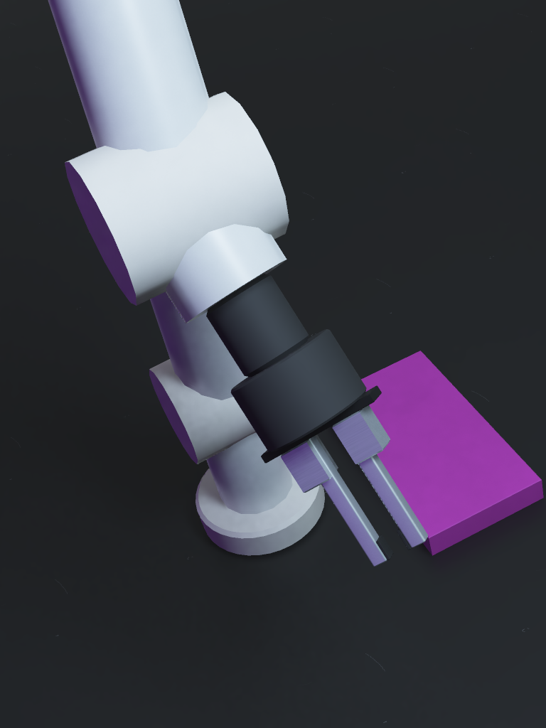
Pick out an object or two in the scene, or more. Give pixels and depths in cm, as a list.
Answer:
- box (446,454): 115.7 cm

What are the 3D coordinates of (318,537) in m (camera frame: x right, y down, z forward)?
(0.045, 0.174, 1.150)

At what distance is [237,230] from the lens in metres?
0.701

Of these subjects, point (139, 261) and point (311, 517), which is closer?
point (139, 261)

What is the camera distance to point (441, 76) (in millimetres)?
1774

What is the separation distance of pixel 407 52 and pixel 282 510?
0.985 meters

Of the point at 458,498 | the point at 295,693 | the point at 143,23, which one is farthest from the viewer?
the point at 458,498

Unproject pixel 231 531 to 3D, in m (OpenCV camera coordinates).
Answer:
(-0.041, 0.165, 1.135)

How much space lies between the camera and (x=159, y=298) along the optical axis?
0.948 m

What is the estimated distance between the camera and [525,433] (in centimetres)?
119.2

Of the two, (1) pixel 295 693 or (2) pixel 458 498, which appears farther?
(2) pixel 458 498

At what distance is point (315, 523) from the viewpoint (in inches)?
45.59

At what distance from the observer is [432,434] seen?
118.2 cm

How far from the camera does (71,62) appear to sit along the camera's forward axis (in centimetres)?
70.2

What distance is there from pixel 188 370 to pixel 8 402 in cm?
47.9

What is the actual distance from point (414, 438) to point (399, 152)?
1.952 feet

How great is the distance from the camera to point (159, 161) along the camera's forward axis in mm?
685
